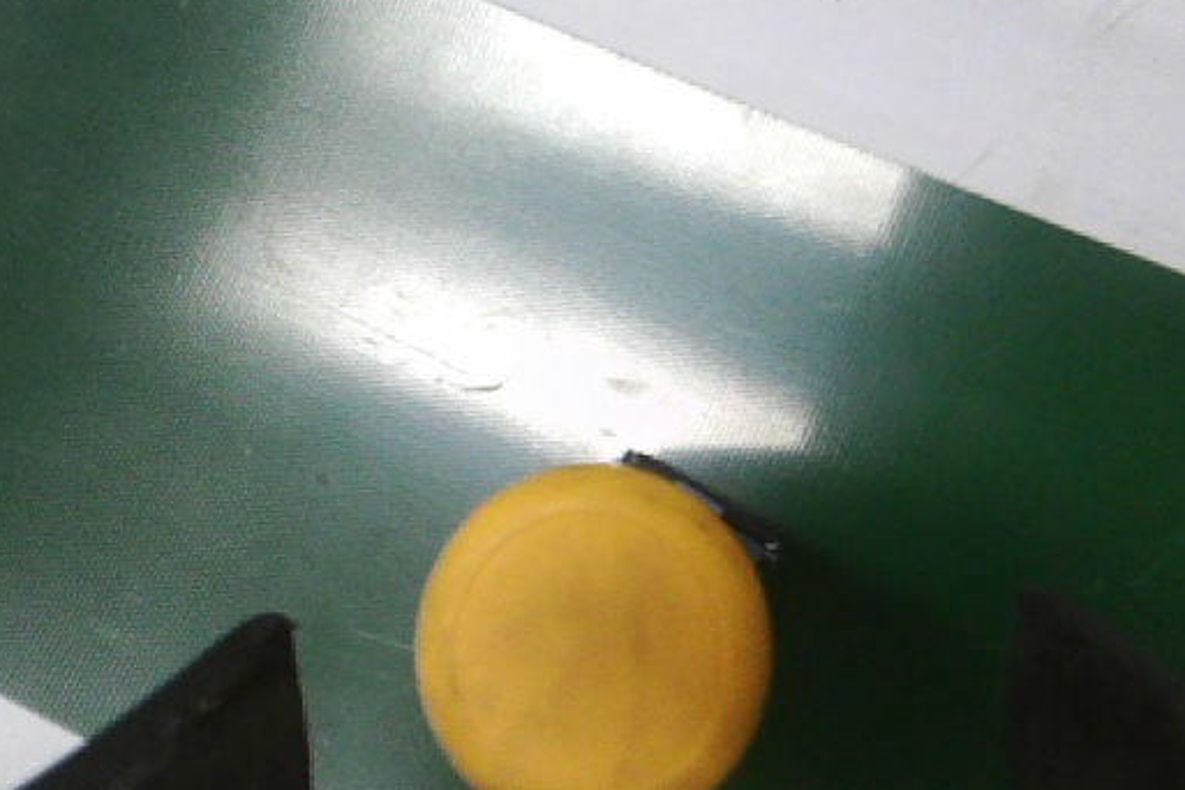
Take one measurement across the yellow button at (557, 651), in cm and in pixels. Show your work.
Actual size ~ 3.9 cm
Endpoints: (416, 651), (770, 651)
Size in the image = 770 - 416 = 354 px
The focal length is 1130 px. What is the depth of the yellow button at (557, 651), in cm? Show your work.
Distance from the camera = focal length * actual size / size in the image = 1130 * 3.9 / 354 = 12.4 cm
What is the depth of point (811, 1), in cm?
27.7
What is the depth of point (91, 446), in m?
0.205
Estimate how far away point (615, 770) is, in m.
0.118
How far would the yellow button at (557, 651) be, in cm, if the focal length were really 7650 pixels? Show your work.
Distance from the camera = focal length * actual size / size in the image = 7650 * 3.9 / 354 = 84.3 cm
